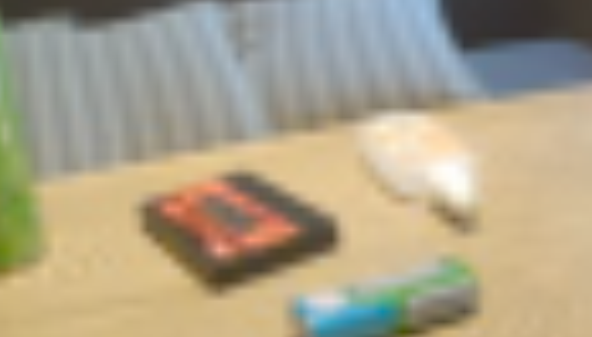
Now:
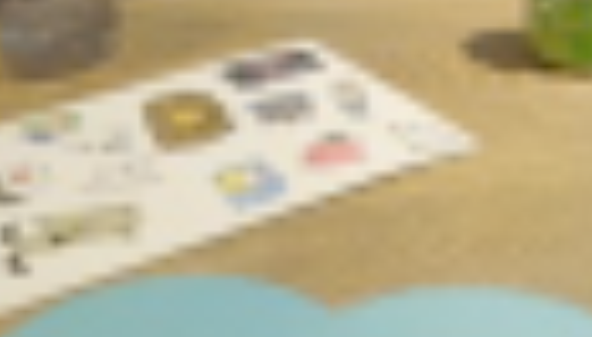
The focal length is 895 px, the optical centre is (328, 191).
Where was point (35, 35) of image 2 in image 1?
out of view
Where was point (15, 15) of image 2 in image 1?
out of view
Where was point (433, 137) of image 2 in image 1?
out of view
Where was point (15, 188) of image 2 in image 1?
out of view
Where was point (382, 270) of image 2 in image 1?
out of view
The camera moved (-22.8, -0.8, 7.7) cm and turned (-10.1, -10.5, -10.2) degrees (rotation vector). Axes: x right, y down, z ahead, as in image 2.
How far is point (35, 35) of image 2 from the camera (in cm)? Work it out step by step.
In image 1: out of view, so can't triangulate
Depth by eye ~ 46.8 cm
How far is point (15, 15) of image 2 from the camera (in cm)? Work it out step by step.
In image 1: out of view, so can't triangulate
Depth by eye ~ 46.1 cm
